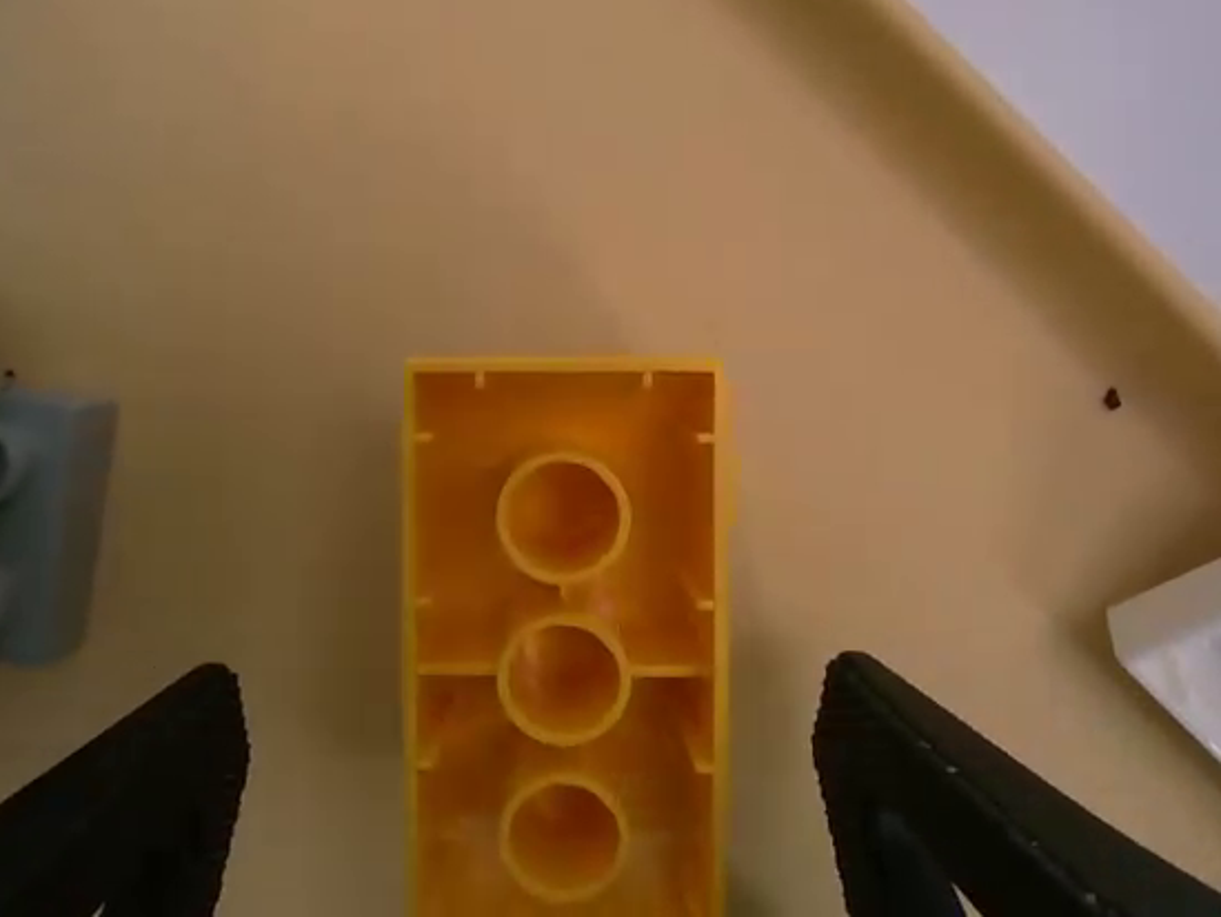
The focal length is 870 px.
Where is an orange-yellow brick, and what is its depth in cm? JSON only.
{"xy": [564, 516], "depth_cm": 9.0}
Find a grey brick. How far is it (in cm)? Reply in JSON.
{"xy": [38, 516], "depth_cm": 10.4}
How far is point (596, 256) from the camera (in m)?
0.11
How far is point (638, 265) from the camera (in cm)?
10.7
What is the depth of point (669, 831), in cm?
9.1
